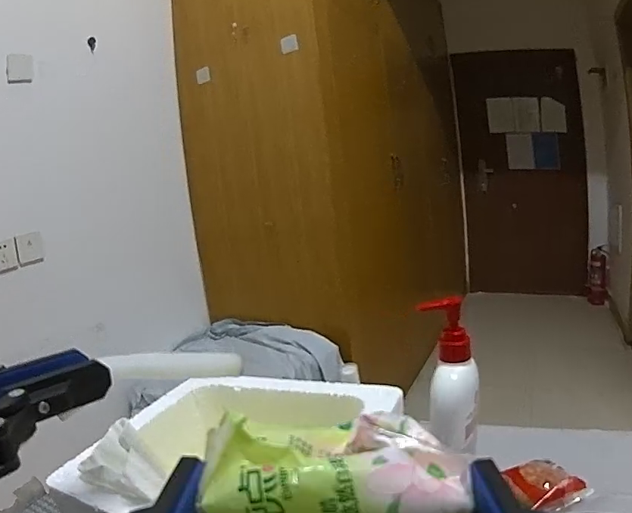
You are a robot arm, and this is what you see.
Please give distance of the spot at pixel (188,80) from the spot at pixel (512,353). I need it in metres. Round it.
2.20 m
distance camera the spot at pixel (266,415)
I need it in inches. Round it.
The camera is 13 in from the spot at pixel (266,415).
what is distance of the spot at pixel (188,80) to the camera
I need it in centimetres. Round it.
About 163 cm.
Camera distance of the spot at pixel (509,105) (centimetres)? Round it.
Roughly 340 cm.
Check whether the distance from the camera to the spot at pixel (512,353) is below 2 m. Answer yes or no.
no
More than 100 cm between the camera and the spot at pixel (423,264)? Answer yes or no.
yes
